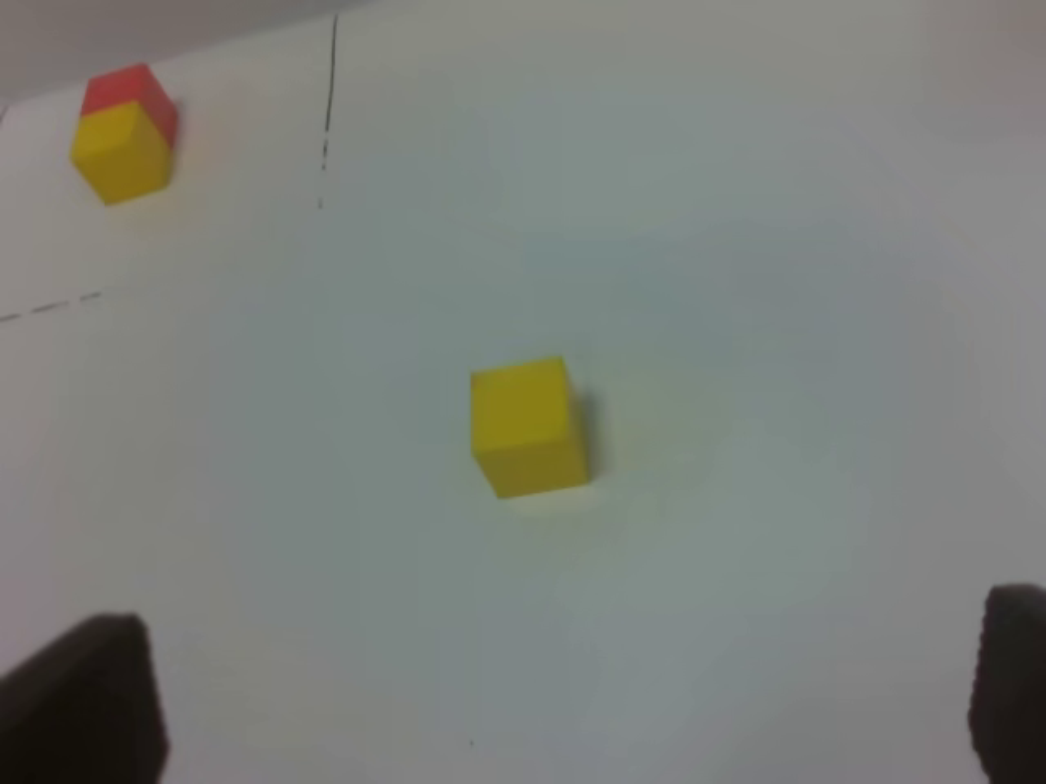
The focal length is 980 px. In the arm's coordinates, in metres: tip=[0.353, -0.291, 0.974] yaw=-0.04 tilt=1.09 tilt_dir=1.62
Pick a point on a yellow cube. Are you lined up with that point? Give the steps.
Yellow cube: pixel (527, 425)
Spot straight below the gripper: below the picture
Error right in the picture ≈ -0.034 m
Error up in the picture ≈ 0.181 m
Picture right, in the arm's axes = (cos(yaw), sin(yaw)) = (cos(-0.04), sin(-0.04)) = (0.999, -0.040)
Picture up, in the arm's axes = (-sin(yaw), cos(yaw)) = (0.040, 0.999)
Move = error right × picture right + error up × picture up = -0.034 × (0.999, -0.040) + 0.181 × (0.040, 0.999) = (-0.027, 0.182) m
Goal = tip + move = (0.353, -0.291) + (-0.027, 0.182) = (0.326, -0.109) m
Distance to move = √((-0.027)² + 0.182²) = 0.184 m
Lined up (within 0.02 m)? 0.184 ≥ 0.02, so no
